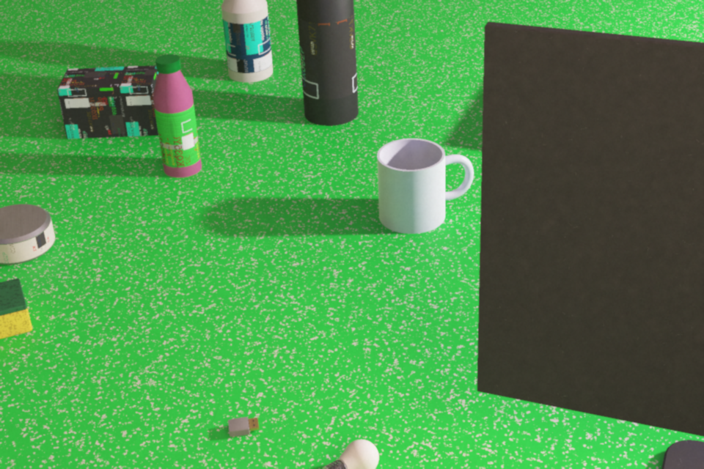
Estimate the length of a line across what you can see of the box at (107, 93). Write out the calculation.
True size ~ 9.5 cm
Edge pixels: (107, 68), (109, 136)
Apparent size = sqrt((109 - 107)**2 + (136 - 68)**2) = 68 px
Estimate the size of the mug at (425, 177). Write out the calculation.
True size ~ 11.0 cm
Edge pixels: (424, 139), (427, 231)
Apparent size = sqrt((427 - 424)**2 + (231 - 139)**2) = 92 px
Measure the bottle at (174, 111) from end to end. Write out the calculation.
True size ~ 16.0 cm
Edge pixels: (166, 54), (184, 177)
Apparent size = sqrt((184 - 166)**2 + (177 - 54)**2) = 124 px
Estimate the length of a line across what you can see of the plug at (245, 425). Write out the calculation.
True size ~ 2.7 cm
Edge pixels: (229, 428), (258, 424)
Apparent size = sqrt((258 - 229)**2 + (428 - 424)**2) = 29 px
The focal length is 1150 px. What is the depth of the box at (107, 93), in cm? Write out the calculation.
Distance = focal length * true size / apparent size = 1150 * 9.5 / 68 = 160.7 cm
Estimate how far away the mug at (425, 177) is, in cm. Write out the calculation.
Distance = focal length * true size / apparent size = 1150 * 11.0 / 92 = 137.5 cm
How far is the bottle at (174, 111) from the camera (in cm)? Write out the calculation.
Distance = focal length * true size / apparent size = 1150 * 16.0 / 124 = 148.4 cm
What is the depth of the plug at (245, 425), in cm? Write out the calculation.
Distance = focal length * true size / apparent size = 1150 * 2.7 / 29 = 107.1 cm
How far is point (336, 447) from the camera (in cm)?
104.3
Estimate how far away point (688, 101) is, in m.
0.762
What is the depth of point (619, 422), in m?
1.055
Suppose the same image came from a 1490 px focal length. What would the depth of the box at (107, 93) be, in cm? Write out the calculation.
Distance = focal length * true size / apparent size = 1490 * 9.5 / 68 = 208.2 cm
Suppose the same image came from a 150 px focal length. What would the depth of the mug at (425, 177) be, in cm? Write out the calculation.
Distance = focal length * true size / apparent size = 150 * 11.0 / 92 = 17.9 cm
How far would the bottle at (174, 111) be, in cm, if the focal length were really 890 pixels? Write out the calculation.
Distance = focal length * true size / apparent size = 890 * 16.0 / 124 = 114.8 cm
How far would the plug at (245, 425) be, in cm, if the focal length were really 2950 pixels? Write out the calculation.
Distance = focal length * true size / apparent size = 2950 * 2.7 / 29 = 274.7 cm
